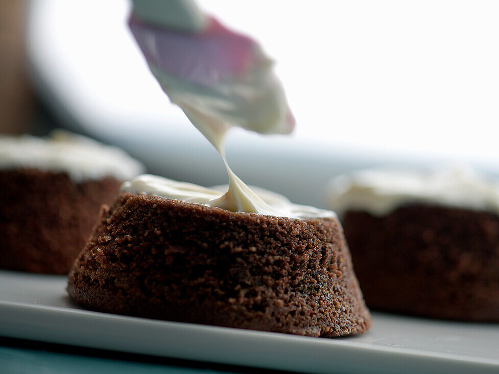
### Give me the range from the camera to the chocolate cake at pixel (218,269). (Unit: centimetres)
20.8

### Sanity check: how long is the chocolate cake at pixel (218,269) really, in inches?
2.4

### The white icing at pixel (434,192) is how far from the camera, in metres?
0.300

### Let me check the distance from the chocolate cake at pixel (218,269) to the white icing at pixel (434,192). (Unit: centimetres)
11.2

